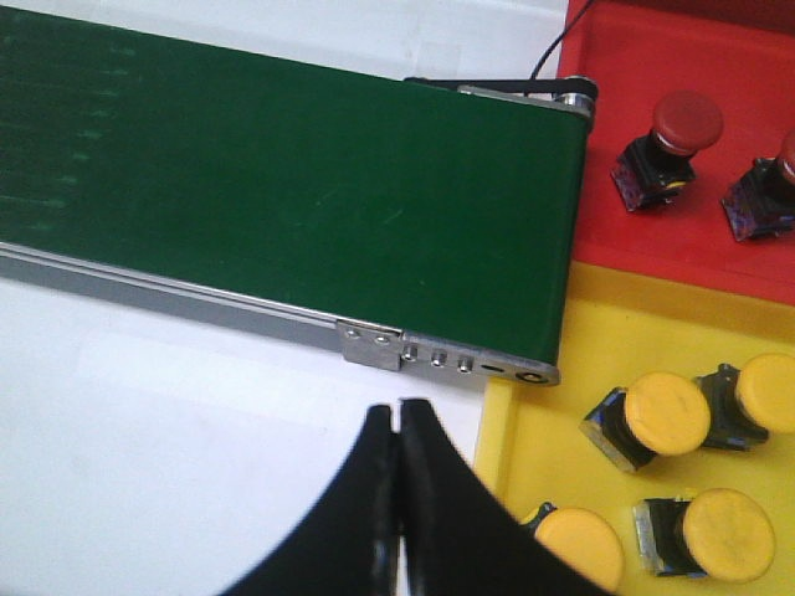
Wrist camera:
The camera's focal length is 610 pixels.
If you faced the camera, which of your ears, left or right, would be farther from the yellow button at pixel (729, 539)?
right
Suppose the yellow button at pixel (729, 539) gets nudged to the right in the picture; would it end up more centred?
no
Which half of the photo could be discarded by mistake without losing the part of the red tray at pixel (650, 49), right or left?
left
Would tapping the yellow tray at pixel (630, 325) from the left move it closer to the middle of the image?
no
